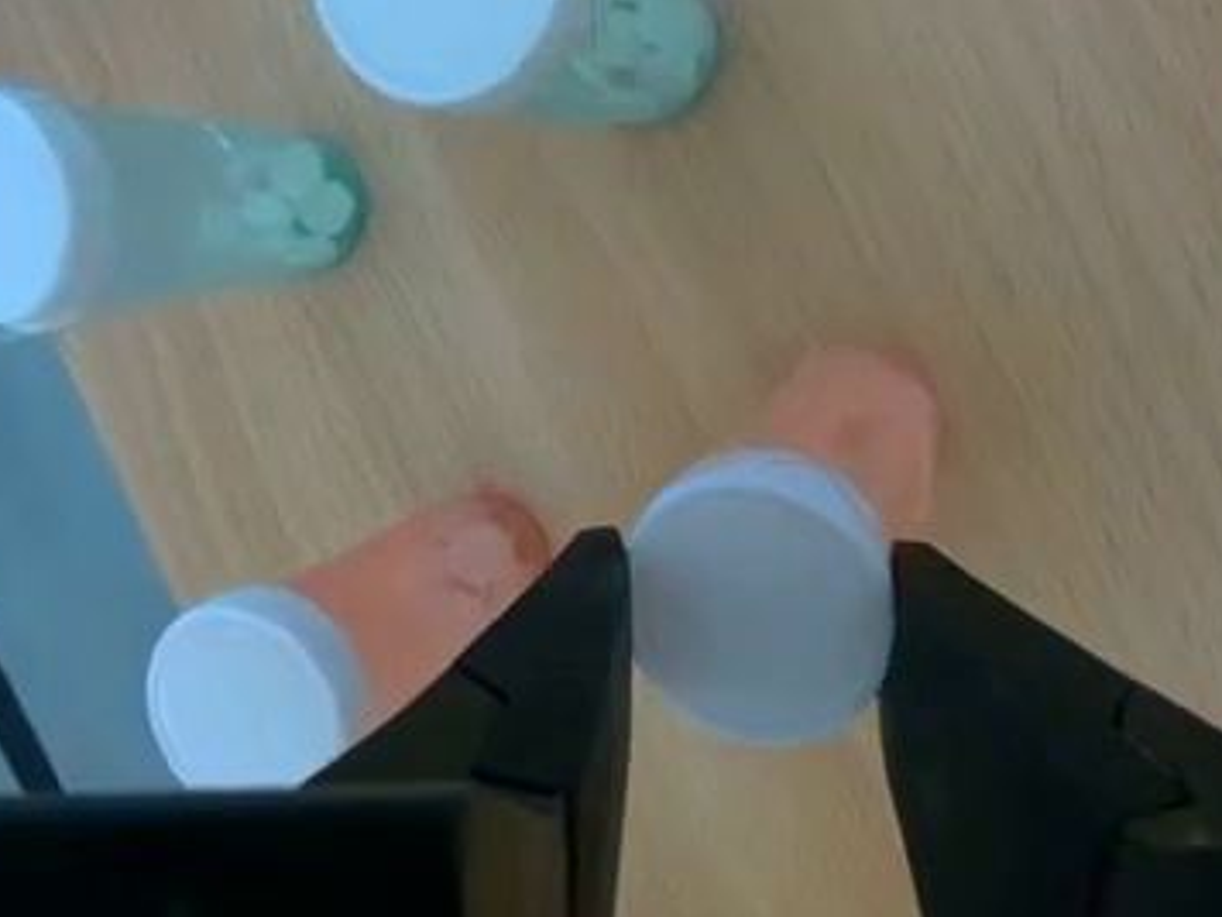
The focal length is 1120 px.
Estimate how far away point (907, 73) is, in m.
0.150
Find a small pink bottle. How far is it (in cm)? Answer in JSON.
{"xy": [300, 661], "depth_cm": 12.2}
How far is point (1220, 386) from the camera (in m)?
0.145
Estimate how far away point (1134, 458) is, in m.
0.150
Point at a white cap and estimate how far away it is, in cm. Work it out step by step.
Pixel: (756, 540)
Edge pixels: (760, 451), (760, 743)
Size in pixels = 743 - 451 = 292 px
Real size ≈ 2.7 cm
Distance = focal length · real size / size in pixels = 1120 · 2.7 / 292 = 10.4 cm
